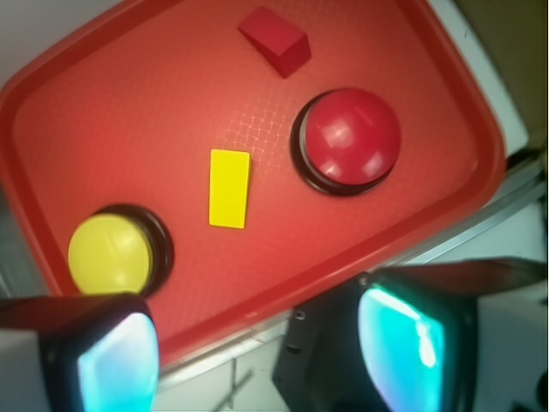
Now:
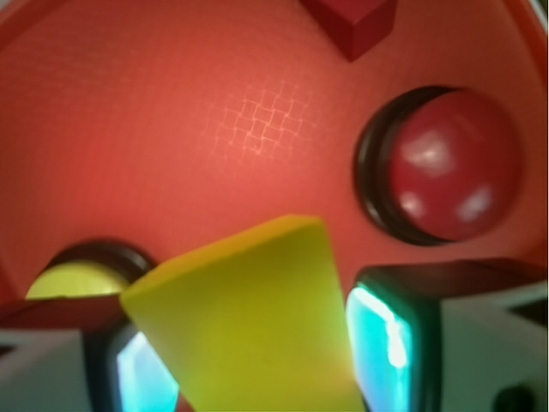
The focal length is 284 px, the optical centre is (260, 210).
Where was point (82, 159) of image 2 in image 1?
[112, 149]
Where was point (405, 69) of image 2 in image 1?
[322, 80]
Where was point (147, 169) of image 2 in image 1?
[155, 154]
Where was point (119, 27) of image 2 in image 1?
[137, 64]
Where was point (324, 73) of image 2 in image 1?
[268, 87]
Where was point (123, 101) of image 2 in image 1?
[140, 111]
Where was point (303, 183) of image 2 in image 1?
[257, 159]
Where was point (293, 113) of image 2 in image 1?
[249, 114]
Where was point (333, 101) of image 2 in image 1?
[274, 105]
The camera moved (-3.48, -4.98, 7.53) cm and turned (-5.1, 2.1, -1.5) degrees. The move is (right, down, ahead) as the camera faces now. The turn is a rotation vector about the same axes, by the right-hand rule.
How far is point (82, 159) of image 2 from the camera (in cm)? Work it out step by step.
Match in image 1: (112, 149)
Lens distortion: too large to triangulate
Depth ≈ 16.4 cm
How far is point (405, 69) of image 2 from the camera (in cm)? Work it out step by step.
Match in image 1: (322, 80)
Lens distortion: too large to triangulate
Depth ≈ 15.4 cm
